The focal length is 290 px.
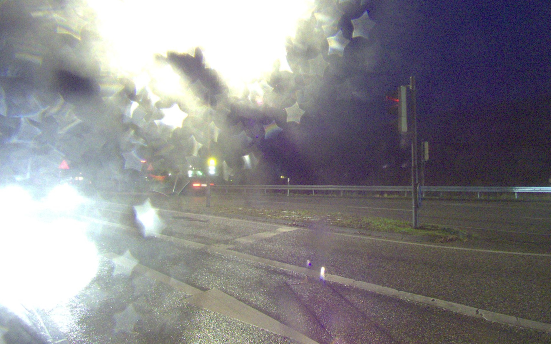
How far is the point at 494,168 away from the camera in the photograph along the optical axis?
809 inches

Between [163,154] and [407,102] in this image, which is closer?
[407,102]

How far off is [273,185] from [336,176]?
6107mm

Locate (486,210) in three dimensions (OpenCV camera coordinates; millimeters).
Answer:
(7858, 1388, 11132)

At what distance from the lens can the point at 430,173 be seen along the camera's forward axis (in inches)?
916

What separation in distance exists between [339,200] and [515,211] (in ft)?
25.8

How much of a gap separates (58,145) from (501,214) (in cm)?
3077

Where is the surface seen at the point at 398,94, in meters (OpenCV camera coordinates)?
(3.06, -1.86, 7.33)

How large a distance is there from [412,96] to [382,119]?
84cm

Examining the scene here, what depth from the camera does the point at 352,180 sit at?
82.4ft

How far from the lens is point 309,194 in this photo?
2285 cm

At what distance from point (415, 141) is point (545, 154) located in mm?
95418

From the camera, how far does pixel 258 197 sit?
803 inches

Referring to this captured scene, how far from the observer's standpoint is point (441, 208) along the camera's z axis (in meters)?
11.9

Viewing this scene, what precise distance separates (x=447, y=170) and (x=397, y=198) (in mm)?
7040

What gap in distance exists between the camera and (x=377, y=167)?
24537 millimetres

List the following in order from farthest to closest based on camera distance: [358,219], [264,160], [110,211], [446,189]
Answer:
[264,160]
[446,189]
[110,211]
[358,219]

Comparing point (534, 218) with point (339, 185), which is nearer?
point (534, 218)

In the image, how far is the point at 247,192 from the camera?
24722mm

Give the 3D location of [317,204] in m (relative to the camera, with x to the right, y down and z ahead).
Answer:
(2.05, 1.55, 14.44)

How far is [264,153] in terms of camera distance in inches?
2144

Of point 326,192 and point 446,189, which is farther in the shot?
point 326,192

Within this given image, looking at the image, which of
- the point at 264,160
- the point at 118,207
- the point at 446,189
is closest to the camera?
the point at 118,207
